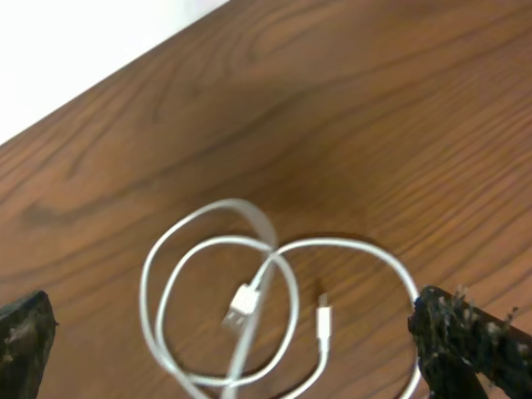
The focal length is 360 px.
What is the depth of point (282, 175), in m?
0.240
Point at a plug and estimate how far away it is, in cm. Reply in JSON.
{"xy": [245, 300], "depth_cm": 21.8}
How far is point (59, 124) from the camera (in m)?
0.285
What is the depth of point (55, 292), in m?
0.244
